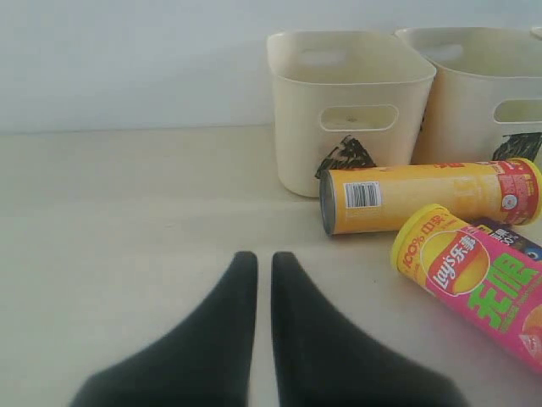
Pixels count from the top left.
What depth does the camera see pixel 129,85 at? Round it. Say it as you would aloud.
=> sixty-five centimetres
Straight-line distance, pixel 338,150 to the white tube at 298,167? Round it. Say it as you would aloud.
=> white tube not found
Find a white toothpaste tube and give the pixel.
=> no white toothpaste tube visible
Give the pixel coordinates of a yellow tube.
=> 428,197
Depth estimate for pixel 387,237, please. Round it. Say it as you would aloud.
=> forty-four centimetres
